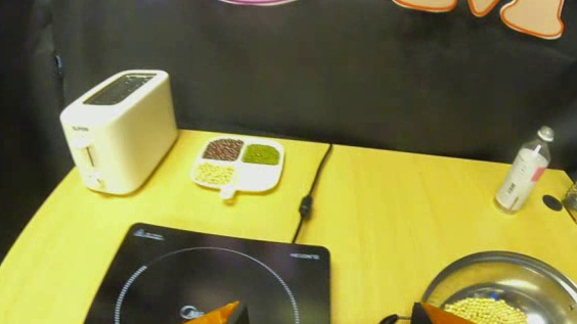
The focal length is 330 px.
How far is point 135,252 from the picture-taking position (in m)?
0.352

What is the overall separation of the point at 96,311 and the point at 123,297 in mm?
39

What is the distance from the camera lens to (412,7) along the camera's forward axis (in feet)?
1.438

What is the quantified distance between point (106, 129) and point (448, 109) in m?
0.579

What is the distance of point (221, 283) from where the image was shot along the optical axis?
324 millimetres

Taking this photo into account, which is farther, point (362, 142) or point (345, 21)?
point (362, 142)

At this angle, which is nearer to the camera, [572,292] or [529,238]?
[572,292]

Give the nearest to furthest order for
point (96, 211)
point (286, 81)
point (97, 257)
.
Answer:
point (97, 257)
point (96, 211)
point (286, 81)

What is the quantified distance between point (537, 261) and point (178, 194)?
0.538 metres

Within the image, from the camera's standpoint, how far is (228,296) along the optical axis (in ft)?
1.019

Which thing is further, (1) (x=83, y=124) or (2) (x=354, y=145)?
(2) (x=354, y=145)

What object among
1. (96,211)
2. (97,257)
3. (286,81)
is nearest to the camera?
(97,257)

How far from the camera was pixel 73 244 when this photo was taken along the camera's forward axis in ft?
1.307

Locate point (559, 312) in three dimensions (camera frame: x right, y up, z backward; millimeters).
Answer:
(336, -220, -266)

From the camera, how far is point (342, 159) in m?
0.609

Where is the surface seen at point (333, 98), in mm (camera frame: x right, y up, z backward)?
(79, 132, -581)

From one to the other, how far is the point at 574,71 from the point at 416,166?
1.343 feet

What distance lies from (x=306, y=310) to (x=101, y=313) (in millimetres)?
224

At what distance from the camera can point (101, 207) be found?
469mm

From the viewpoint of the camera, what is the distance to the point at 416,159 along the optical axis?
62.0 cm

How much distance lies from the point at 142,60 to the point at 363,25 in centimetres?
42.8

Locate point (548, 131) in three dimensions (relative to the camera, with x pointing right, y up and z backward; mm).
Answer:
(405, 60, -394)

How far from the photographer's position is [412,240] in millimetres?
440
